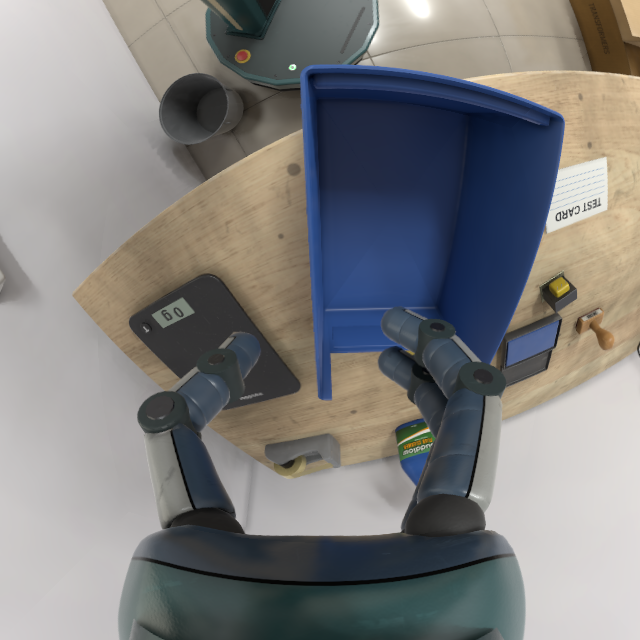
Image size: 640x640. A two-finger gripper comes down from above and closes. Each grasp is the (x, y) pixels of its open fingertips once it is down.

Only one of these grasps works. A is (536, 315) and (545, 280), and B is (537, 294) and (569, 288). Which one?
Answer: B

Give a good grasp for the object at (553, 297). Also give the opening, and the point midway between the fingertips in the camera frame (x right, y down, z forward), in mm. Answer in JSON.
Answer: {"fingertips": [[537, 305], [571, 270]], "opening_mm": 73, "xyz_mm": [324, -44, 295]}

